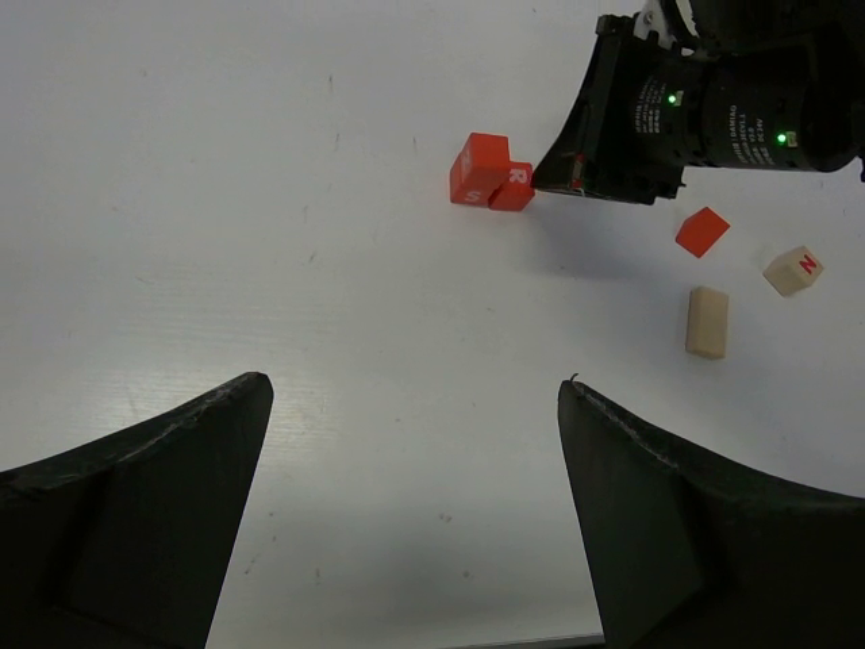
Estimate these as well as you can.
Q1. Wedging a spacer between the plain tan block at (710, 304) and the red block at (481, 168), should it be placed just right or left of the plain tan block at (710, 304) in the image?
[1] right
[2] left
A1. [2]

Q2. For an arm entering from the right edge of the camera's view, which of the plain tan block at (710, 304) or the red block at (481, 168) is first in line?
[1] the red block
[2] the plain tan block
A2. [2]

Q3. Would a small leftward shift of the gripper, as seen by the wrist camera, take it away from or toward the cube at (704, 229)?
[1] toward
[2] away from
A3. [2]

